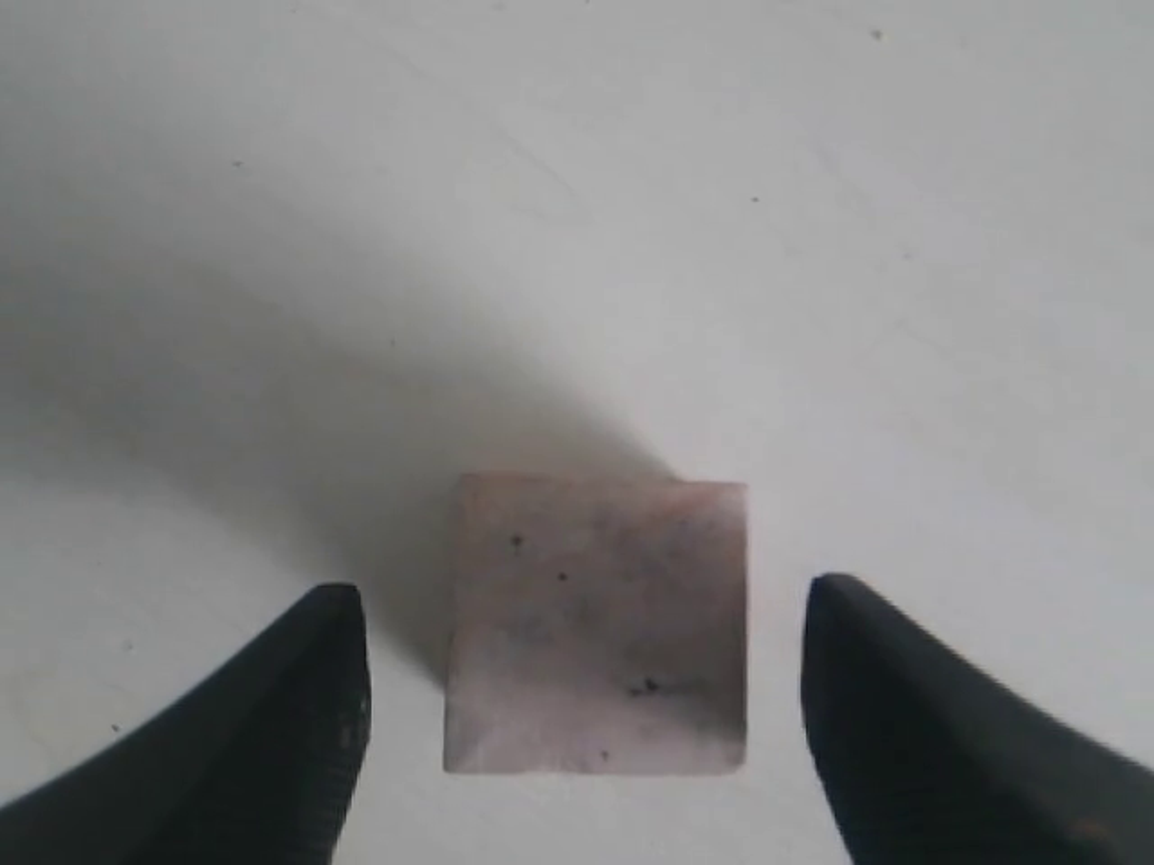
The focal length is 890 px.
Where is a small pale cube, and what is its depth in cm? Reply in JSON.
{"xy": [599, 649], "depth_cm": 11.8}
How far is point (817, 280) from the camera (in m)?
0.171
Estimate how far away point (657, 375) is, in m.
0.166
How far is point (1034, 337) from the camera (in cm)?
17.3
